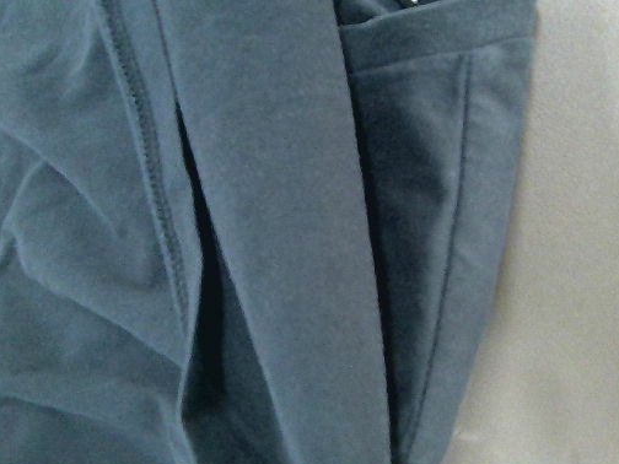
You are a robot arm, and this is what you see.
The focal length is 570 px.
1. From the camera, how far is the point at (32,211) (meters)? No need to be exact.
0.23 m
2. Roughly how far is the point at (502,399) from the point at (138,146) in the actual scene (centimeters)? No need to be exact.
15 cm
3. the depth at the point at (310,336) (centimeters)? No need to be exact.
14 cm
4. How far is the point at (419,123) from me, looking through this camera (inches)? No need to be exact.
7 in
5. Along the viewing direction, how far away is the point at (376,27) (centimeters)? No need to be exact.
17 cm
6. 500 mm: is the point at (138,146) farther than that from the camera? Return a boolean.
false
